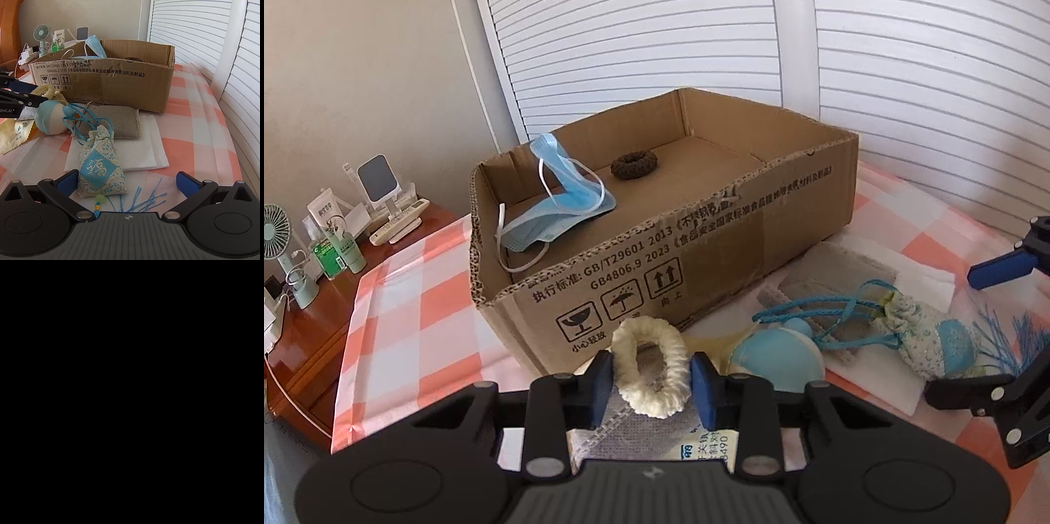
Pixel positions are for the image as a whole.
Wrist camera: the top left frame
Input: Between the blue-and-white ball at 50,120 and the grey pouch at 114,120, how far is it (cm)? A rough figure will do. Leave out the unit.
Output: 8
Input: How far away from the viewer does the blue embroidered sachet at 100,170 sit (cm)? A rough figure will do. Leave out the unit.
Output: 13
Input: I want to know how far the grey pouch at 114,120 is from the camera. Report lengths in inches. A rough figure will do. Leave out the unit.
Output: 8
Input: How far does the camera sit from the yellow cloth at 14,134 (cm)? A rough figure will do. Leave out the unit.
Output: 19
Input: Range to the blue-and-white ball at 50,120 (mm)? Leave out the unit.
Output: 166
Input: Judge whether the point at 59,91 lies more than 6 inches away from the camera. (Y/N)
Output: Y
